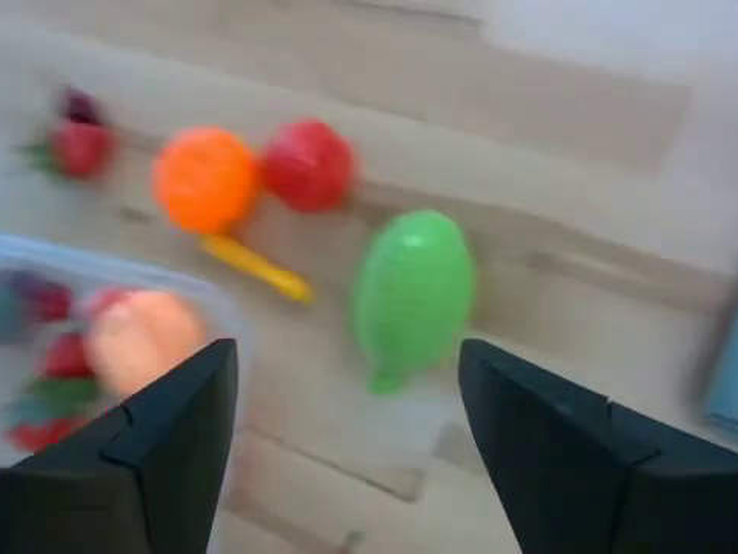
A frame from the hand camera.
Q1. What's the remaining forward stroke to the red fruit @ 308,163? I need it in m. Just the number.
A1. 0.126

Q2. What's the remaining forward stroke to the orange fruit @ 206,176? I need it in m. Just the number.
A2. 0.140

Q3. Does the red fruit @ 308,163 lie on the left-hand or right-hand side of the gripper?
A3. left

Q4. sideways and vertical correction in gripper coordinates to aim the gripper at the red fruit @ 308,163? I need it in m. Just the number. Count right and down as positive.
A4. (-0.014, -0.024)

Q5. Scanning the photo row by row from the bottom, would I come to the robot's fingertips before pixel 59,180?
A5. yes

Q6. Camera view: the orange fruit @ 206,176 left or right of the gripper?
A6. left

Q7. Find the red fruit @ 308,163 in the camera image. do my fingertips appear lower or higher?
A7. lower

